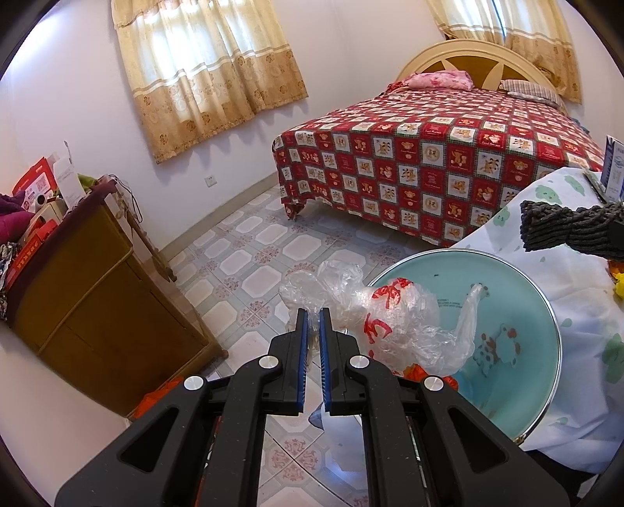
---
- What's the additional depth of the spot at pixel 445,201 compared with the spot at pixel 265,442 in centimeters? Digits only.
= 12.0
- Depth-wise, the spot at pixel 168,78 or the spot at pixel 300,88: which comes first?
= spot at pixel 168,78
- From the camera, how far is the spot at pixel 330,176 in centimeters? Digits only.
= 108.7
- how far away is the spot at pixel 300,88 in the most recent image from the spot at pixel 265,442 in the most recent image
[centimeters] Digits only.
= 258.1
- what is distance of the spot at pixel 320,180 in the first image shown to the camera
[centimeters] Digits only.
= 115.6
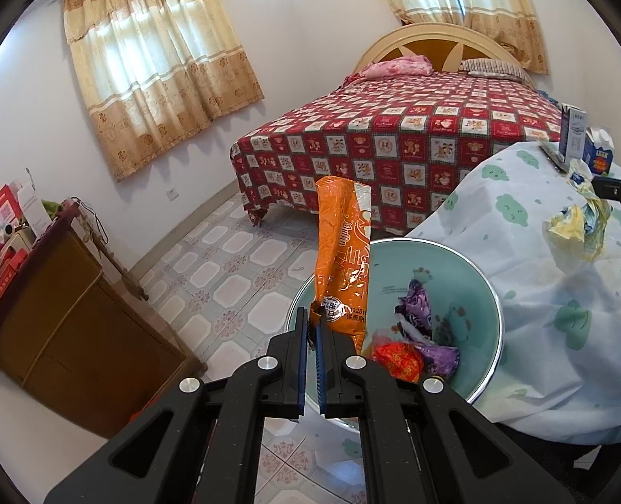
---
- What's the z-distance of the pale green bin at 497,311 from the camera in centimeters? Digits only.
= 17.8
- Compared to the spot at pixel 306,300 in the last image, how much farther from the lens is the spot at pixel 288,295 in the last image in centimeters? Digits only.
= 81.8
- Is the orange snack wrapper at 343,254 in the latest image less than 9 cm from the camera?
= no
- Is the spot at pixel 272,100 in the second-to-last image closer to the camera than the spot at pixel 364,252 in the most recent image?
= no
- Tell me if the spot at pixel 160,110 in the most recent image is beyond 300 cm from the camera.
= no
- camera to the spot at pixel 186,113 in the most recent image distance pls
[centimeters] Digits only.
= 155.4
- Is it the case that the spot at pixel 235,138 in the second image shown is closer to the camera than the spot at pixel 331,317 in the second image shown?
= no
